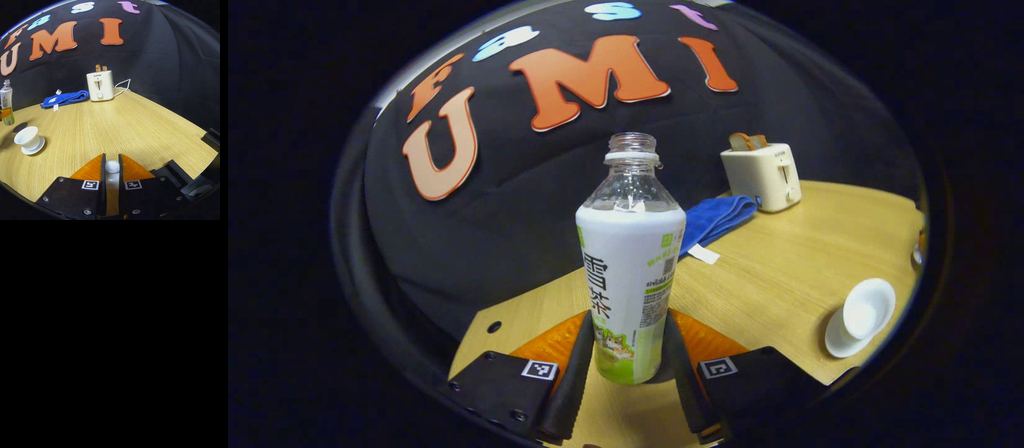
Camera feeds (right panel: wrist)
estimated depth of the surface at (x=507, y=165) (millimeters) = 397
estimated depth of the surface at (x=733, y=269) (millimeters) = 303
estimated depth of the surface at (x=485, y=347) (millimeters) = 284
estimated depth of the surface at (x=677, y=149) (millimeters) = 504
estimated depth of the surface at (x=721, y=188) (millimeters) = 588
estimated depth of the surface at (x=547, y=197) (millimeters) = 453
